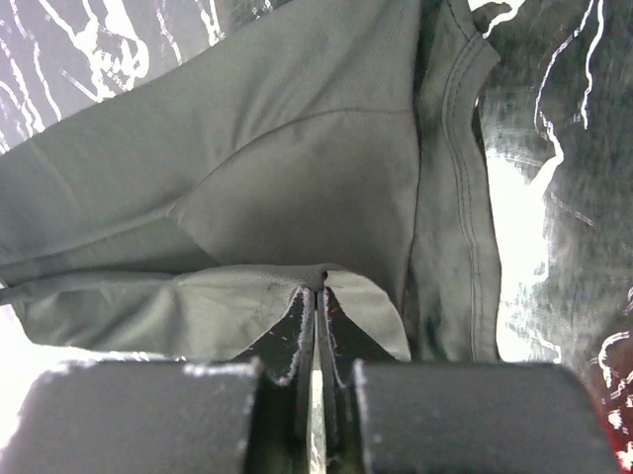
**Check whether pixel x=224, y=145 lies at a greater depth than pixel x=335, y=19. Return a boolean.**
True

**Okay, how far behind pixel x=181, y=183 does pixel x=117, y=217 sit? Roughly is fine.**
Around 0.05 m.

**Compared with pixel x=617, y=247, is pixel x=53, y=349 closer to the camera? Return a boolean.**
False

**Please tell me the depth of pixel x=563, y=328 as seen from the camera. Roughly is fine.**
Around 0.21 m.

